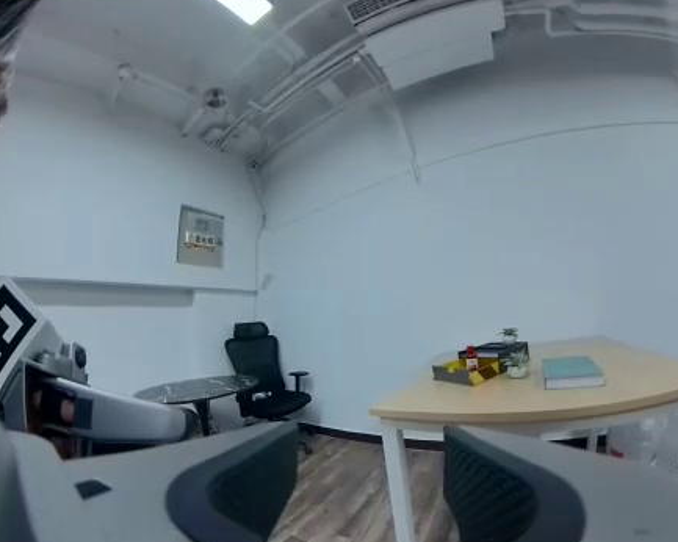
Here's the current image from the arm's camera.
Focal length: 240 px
**Question:** Please report the distance between the lens and the box at pixel (486, 368).
a. 123 centimeters
b. 68 centimeters
**Answer:** b

**Question:** Where along the depth axis is the spot at pixel (215, 480), counting from the camera?
a. 4 centimeters
b. 3 centimeters
**Answer:** a

**Question:** camera distance: the spot at pixel (396, 375) less than the spot at pixel (271, 346)?
a. Yes
b. No
**Answer:** a

**Question:** If I'm looking through this camera, how far away is the spot at pixel (204, 342)?
a. 201 centimeters
b. 337 centimeters
**Answer:** a

**Question:** Depth comparison between the spot at pixel (495, 190) and the spot at pixel (209, 195): which is farther?
a. the spot at pixel (495, 190)
b. the spot at pixel (209, 195)
**Answer:** b

